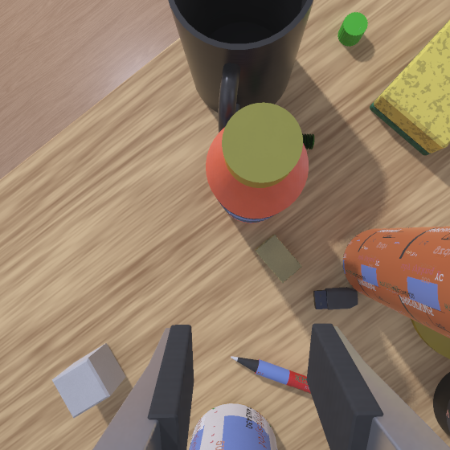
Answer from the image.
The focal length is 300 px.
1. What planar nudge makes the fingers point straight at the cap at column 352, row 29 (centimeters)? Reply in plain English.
For the TCP to aim directly at the cap at column 352, row 29, the required in-plane correction is 8.9 cm right and 14.7 cm up.
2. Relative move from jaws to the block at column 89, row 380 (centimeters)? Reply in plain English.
The fingertips will meet the block at column 89, row 380 after a gripper-frame move of 10.4 cm left, 9.4 cm down and 8.2 cm forward.
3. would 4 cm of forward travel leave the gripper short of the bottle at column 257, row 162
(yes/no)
No.
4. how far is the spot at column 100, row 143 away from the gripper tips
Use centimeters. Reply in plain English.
Measured at the fingertips, my distance to the spot at column 100, row 143 is 21.4 cm.
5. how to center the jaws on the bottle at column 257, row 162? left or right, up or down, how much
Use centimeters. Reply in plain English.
To point right at the bottle at column 257, row 162, I need to shift 0.3 cm right and 6.3 cm up.
